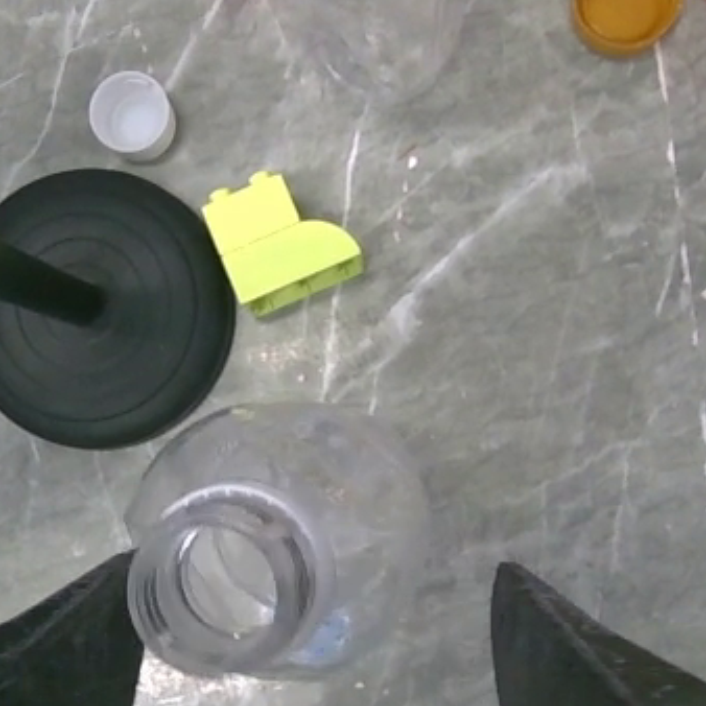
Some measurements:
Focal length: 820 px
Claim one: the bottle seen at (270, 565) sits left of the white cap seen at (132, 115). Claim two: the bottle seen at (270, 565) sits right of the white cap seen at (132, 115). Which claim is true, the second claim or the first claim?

the second claim

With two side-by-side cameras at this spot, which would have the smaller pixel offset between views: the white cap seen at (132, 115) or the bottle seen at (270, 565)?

the white cap

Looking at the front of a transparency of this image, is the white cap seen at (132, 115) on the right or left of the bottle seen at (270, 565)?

left

